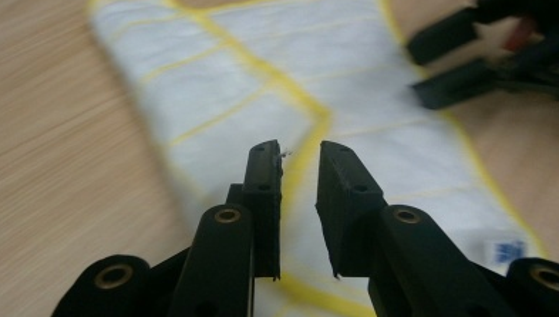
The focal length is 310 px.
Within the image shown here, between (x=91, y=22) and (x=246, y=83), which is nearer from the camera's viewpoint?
(x=246, y=83)

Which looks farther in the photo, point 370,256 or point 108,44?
point 108,44

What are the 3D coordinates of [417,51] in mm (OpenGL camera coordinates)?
(92, 71, -208)

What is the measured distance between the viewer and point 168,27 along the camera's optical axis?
0.224 meters

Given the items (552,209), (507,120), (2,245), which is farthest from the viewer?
(507,120)

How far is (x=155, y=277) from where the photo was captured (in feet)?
0.202

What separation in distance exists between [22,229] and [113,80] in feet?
0.335

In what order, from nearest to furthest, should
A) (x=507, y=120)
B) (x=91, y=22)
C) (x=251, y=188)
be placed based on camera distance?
1. (x=251, y=188)
2. (x=507, y=120)
3. (x=91, y=22)

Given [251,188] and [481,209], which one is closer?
[251,188]

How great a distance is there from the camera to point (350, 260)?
0.080 metres

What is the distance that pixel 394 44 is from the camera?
227 millimetres

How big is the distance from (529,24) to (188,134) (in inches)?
8.51

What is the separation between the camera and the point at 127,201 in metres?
0.162

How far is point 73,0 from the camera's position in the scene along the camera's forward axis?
0.234m

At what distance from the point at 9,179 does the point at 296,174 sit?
0.158 m

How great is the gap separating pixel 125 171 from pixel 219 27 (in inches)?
4.97

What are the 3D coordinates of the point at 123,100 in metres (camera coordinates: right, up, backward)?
(-0.099, 0.037, -0.193)

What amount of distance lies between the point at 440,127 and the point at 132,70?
0.661ft

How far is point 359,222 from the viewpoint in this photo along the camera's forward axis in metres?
0.077

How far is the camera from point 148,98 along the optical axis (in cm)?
19.4

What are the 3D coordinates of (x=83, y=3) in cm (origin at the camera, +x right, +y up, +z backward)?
(-15.3, 12.1, -23.4)

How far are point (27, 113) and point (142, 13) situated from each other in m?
0.105

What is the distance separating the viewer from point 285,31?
0.749ft
